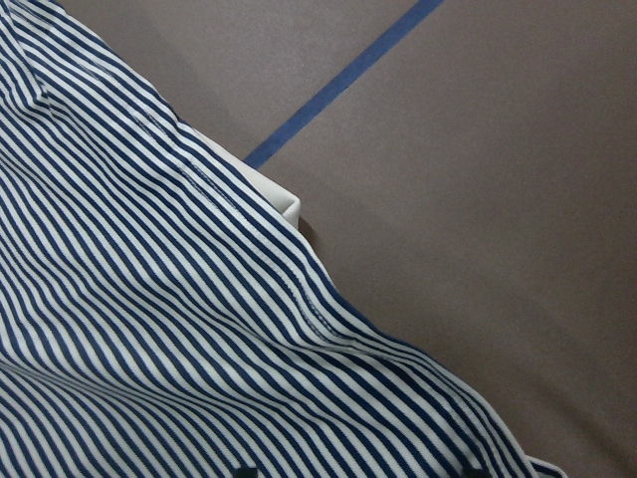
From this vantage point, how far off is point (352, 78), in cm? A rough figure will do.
25
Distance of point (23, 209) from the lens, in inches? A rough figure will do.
10
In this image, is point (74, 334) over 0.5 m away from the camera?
No
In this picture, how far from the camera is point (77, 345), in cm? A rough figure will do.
23
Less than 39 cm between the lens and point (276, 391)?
Yes
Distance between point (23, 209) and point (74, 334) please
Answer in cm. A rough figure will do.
8
